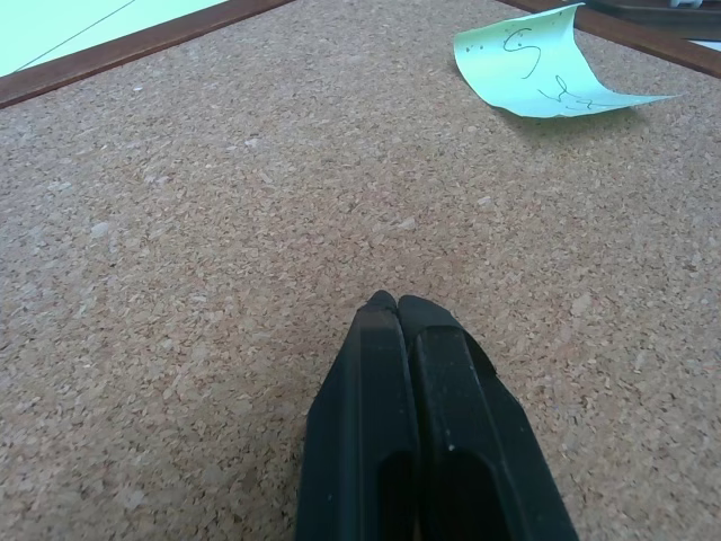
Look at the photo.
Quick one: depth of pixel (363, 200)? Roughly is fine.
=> 13 cm
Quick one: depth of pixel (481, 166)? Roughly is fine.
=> 14 cm
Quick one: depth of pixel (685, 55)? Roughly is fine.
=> 19 cm
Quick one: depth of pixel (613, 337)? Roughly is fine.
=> 10 cm
